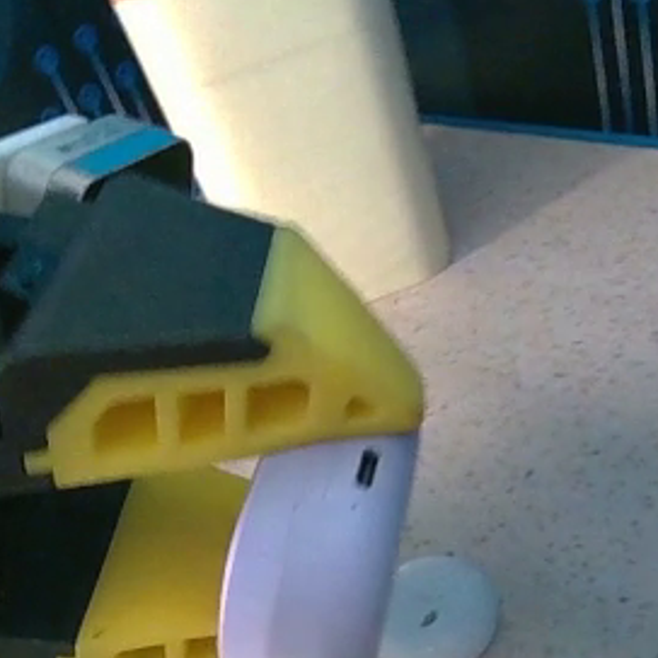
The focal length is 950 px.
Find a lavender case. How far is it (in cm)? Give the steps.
Pixel: (325, 562)
Edges: (229, 542), (396, 572)
Size in pixels = √((396 − 229)² + (572 − 542)²) = 170 px
True size ≈ 2.8 cm
Distance from the camera = focal length × true size / size in pixels = 950 × 2.8 / 170 = 15.6 cm
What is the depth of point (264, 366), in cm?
14.4
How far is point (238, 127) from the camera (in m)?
0.48
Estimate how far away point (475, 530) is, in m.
0.40
